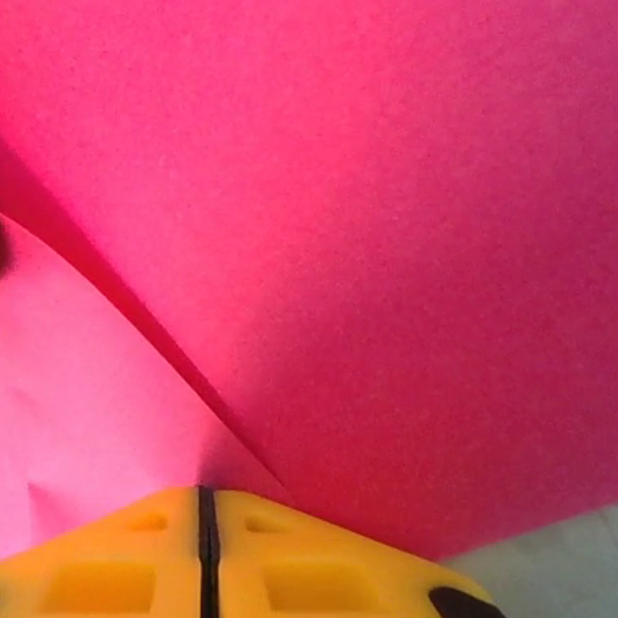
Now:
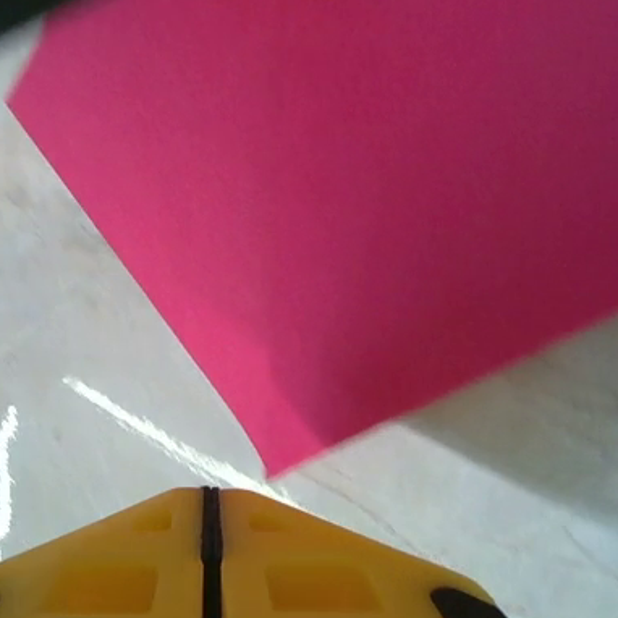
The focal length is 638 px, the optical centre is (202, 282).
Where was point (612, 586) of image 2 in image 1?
out of view
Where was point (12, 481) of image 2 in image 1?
out of view
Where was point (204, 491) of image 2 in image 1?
on the gripper
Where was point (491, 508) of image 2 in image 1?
out of view
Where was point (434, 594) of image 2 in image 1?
on the gripper
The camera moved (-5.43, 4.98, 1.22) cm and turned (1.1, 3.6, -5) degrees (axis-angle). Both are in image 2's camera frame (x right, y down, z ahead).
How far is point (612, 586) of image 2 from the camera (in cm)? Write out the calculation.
Same point in image 1: out of view, so can't triangulate
Depth by eye ≈ 9.4 cm
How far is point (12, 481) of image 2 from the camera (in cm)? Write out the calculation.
Same point in image 1: out of view, so can't triangulate
Depth by eye ≈ 18.2 cm
